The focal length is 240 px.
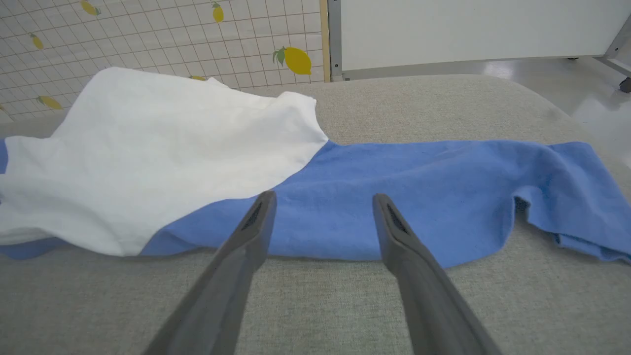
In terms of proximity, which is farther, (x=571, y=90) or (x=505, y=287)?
(x=571, y=90)

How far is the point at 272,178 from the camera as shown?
193 mm

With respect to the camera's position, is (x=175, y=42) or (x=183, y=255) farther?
(x=175, y=42)

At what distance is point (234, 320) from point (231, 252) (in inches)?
0.70

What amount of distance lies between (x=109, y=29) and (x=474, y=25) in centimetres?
118.7

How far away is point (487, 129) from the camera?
24.4 centimetres

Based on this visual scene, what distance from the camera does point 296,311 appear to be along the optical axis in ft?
0.452

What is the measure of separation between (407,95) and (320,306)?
0.263m

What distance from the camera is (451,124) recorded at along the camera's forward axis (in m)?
0.251

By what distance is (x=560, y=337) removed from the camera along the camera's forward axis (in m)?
0.123

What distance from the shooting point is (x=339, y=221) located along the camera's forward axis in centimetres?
16.8

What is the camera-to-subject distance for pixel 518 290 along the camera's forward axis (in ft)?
0.462

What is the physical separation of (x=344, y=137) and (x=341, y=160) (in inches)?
1.78

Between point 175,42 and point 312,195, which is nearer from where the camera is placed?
point 312,195

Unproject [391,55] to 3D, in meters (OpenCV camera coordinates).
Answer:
(0.292, -0.461, 0.909)

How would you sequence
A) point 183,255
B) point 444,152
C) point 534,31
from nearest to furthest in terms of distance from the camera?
point 183,255 < point 444,152 < point 534,31

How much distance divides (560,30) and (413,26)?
1.840ft

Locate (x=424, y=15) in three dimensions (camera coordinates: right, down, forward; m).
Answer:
(0.379, -0.555, 0.809)

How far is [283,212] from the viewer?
0.539 ft

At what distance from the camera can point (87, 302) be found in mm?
143

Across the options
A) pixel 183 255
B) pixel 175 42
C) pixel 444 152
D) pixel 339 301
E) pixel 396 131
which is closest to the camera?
pixel 339 301

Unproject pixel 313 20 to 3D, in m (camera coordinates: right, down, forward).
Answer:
(-0.001, -0.439, 0.669)

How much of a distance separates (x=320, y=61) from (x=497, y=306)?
2.494ft
